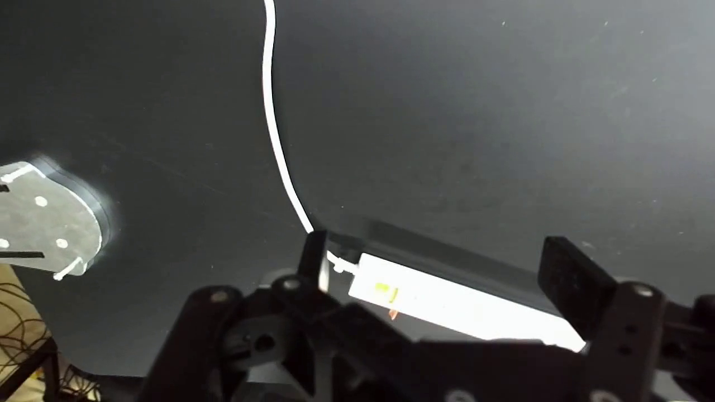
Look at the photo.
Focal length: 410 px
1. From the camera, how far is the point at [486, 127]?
0.47 m.
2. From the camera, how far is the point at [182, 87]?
0.49 m.
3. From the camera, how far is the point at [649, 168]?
0.47 m.
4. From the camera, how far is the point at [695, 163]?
0.46 m.
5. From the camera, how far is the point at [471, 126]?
0.47 m.
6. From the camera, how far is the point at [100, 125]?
0.53 m.
